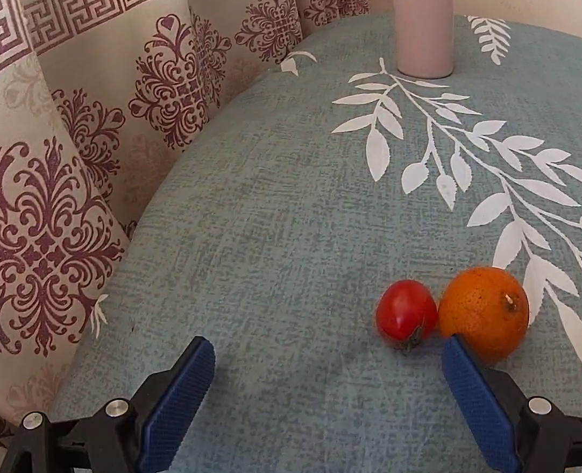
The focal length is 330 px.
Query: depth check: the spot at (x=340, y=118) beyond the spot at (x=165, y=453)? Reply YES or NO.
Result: YES
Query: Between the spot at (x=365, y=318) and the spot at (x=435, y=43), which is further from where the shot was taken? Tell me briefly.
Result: Looks like the spot at (x=435, y=43).
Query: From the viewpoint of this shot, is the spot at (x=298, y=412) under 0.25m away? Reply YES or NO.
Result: YES
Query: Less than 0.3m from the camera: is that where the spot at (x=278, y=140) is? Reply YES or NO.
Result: YES
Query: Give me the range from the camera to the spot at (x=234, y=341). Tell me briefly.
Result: Its depth is about 0.133m.
